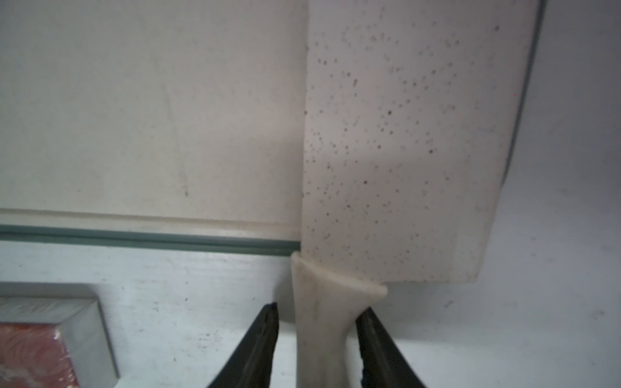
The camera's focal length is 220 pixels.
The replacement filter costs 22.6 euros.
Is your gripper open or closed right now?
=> Closed around a handle
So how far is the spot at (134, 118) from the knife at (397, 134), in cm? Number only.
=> 9.2
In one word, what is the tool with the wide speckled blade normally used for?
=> Cutting
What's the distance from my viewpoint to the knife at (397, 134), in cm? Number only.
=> 7.1
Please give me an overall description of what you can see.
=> Two dark gripper fingers hold the pale handle of a tool with a wide, speckled, off-white blade. Behind it is a flat beige panel with a green edge, resting on a whitish surface. Part of a red and white box shows in the lower left corner.
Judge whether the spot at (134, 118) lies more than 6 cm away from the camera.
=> Yes.
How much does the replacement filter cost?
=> The replacement filter costs 22.6 euros.
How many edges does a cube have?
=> A cube has 12 edges.
